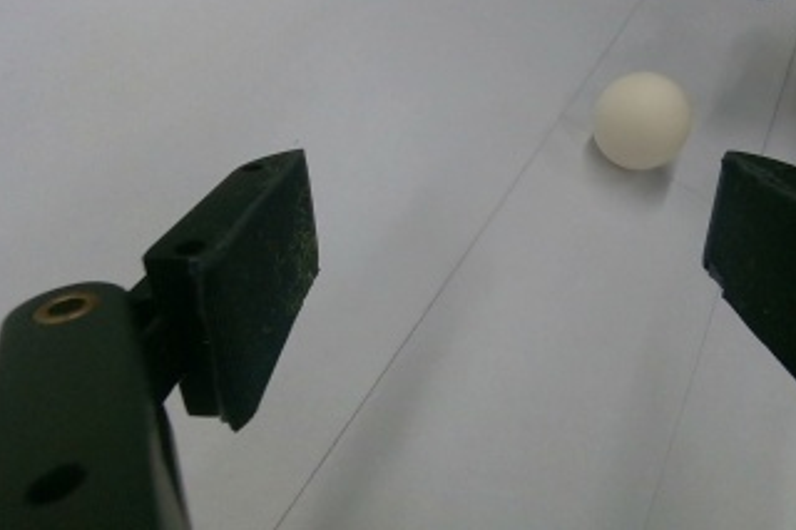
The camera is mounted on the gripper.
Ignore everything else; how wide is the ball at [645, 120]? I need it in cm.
3.8 cm
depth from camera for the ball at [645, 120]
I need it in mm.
211 mm
